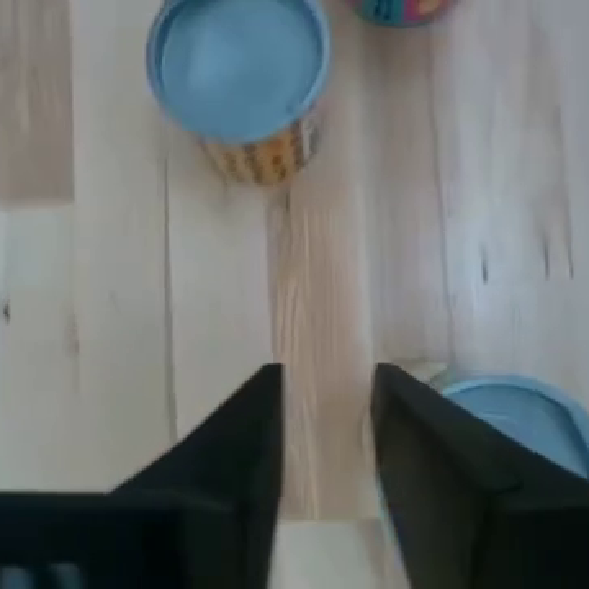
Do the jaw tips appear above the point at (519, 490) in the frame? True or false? True.
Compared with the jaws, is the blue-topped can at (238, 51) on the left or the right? Looks like left.
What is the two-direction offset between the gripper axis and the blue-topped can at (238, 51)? You'd move 1.0 inches left and 2.8 inches up.
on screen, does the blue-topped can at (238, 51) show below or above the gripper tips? In the image, the blue-topped can at (238, 51) is above the gripper tips.
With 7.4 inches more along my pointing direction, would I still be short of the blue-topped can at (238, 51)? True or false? False.
